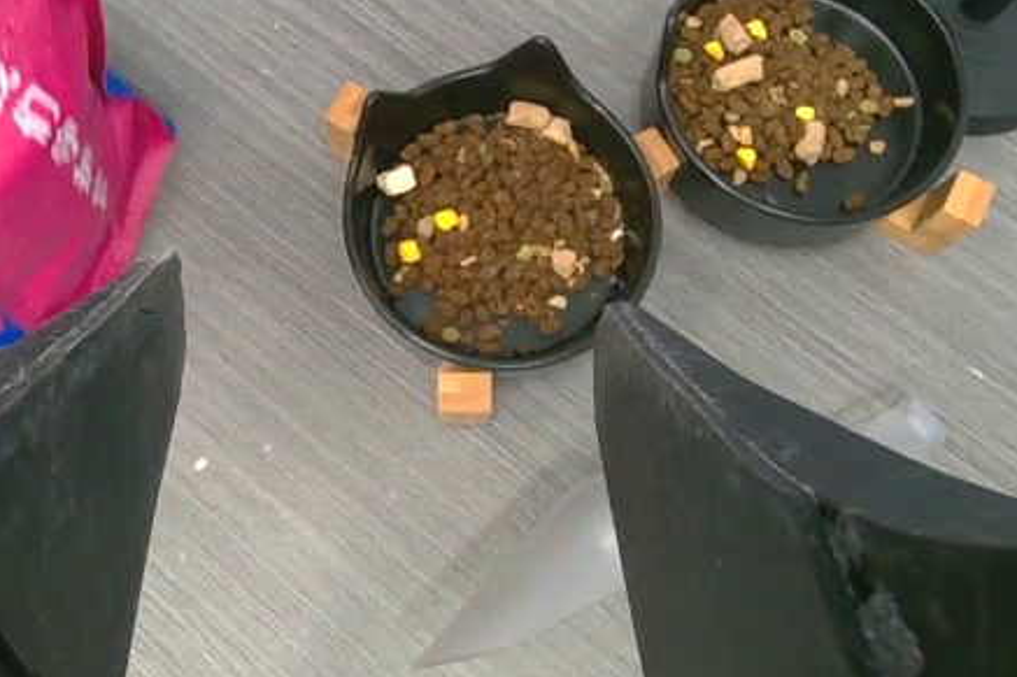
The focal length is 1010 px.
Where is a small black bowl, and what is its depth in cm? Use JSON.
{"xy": [869, 8], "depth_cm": 44.6}
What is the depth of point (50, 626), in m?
0.101
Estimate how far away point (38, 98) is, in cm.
31.9
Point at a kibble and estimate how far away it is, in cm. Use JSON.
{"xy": [506, 222], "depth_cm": 41.3}
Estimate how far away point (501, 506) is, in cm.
41.7
